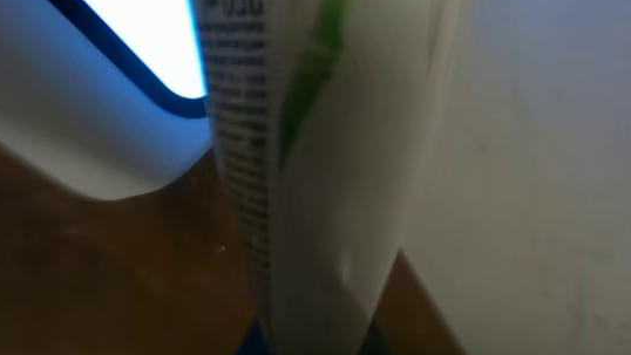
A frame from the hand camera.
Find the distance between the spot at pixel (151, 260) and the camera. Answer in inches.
7.3 in

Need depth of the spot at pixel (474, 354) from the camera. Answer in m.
0.458 m

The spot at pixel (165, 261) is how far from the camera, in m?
0.191 m

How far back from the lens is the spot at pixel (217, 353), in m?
0.212 m

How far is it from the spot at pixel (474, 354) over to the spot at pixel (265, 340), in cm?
47.4 cm

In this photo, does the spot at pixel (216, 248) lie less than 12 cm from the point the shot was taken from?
no

